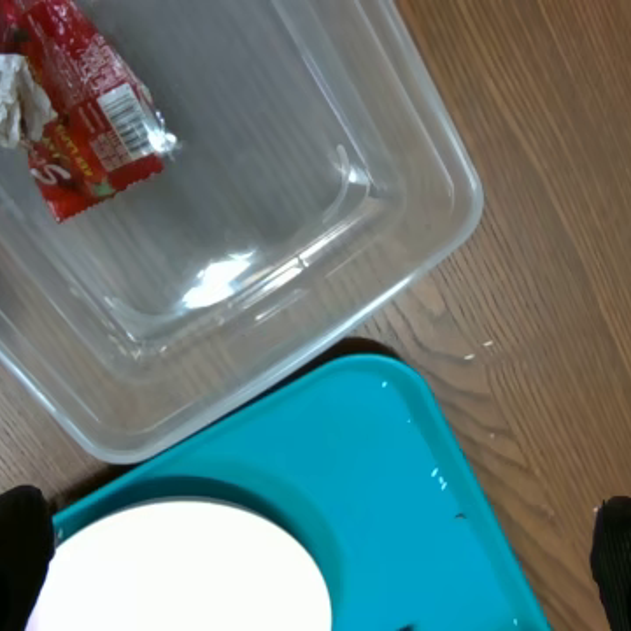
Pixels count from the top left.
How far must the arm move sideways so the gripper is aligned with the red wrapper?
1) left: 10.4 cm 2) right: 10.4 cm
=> 1) left: 10.4 cm
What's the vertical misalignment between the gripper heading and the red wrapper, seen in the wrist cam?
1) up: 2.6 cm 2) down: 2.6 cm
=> 1) up: 2.6 cm
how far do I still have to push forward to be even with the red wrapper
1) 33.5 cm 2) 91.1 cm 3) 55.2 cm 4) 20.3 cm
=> 4) 20.3 cm
